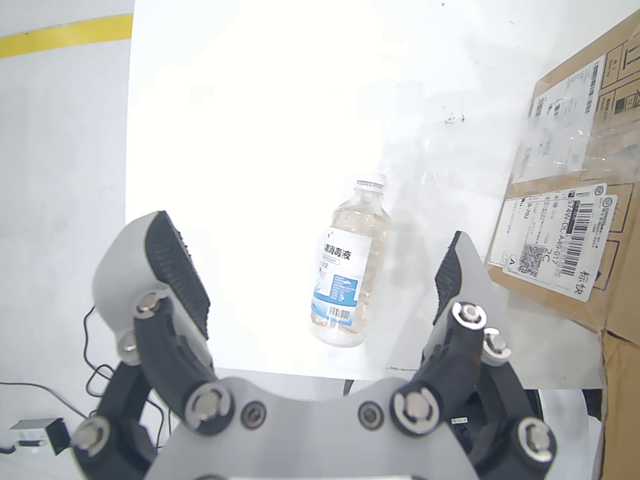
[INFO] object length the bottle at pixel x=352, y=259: 18 cm
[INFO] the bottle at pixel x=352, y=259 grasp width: 6 cm
